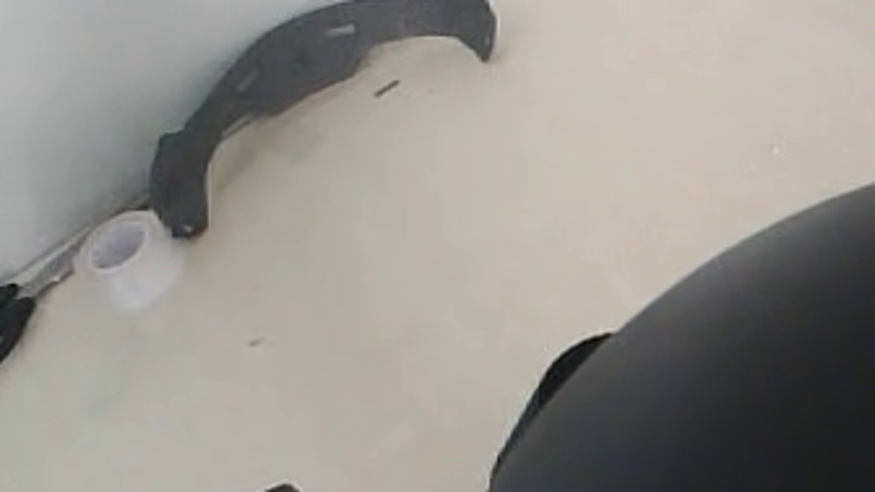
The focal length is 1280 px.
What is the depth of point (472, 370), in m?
0.654
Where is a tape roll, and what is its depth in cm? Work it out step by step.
Location: (126, 259)
Opposite edges: (101, 287), (165, 229)
Span in pixels = √((165 − 101)² + (287 − 229)²) = 86 px
True span ≈ 4.9 cm
Distance = focal length × true span / span in pixels = 1280 × 4.9 / 86 = 72.9 cm
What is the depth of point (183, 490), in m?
0.666
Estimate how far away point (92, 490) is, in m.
0.688
